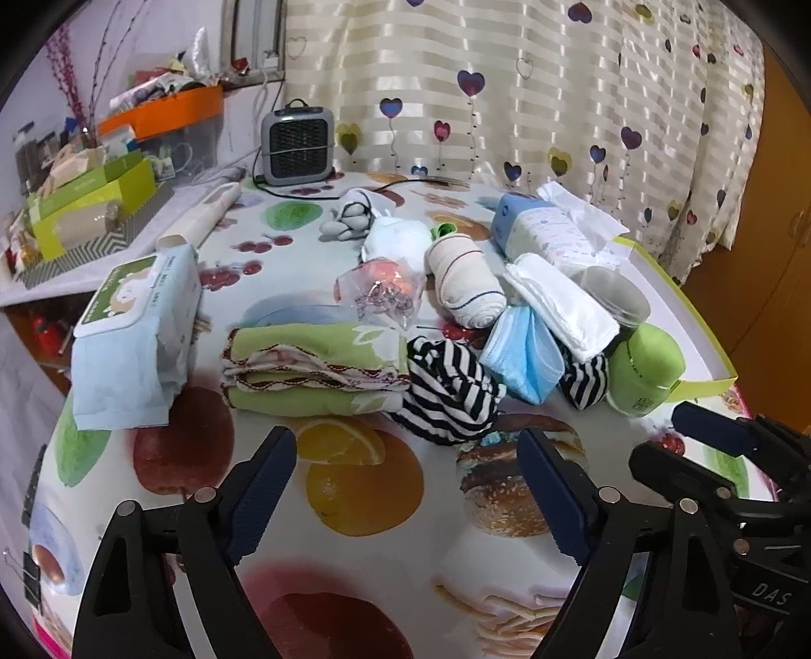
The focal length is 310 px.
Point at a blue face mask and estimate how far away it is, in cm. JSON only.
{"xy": [522, 353], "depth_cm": 19.4}
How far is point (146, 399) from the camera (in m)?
0.131
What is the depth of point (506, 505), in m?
0.154
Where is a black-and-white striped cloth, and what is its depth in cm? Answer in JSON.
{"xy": [451, 401], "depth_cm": 16.7}
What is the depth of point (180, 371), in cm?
16.9
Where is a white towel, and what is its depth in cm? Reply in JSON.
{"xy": [570, 312], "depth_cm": 20.3}
